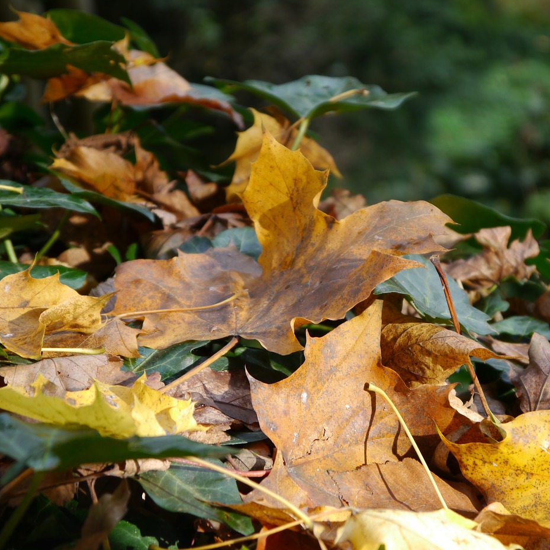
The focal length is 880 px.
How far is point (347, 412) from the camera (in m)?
0.292
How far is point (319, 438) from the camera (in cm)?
28.8
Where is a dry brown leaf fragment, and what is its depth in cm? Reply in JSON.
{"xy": [286, 261], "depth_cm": 33.0}
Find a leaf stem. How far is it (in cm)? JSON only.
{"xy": [459, 331], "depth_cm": 30.9}
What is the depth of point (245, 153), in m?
0.413
